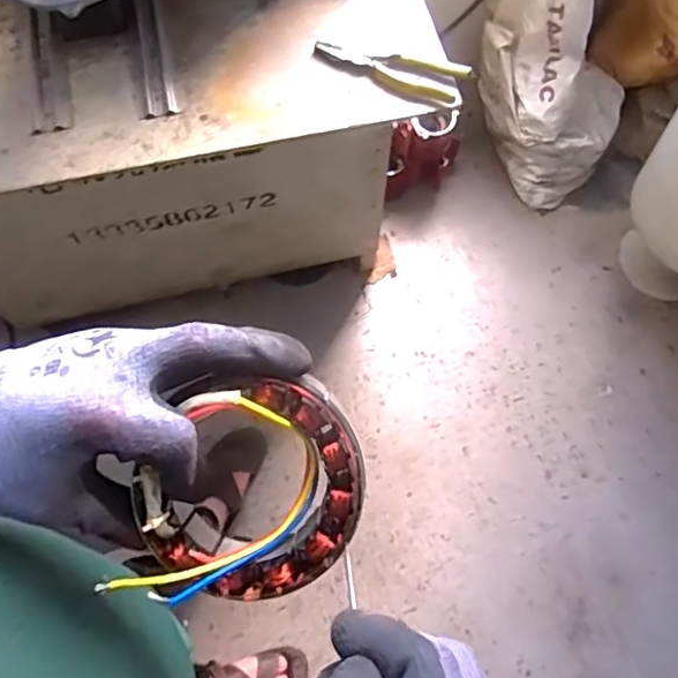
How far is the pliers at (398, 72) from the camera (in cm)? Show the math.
Edges: (313, 50), (474, 77)
Real size across the view ~ 20.5 cm
Size in pixels = sqrt((474 - 313)**2 + (77 - 50)**2) = 163 px
Focal length ~ 640 px
Depth = focal length * real size / size in pixels = 640 * 20.5 / 163 = 80.5 cm
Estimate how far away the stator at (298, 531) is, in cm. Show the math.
Edges: (129, 491), (365, 491)
Real size across the view ~ 11.9 cm
Size in pixels = 365 - 129 = 236 px
Depth = focal length * real size / size in pixels = 640 * 11.9 / 236 = 32.3 cm
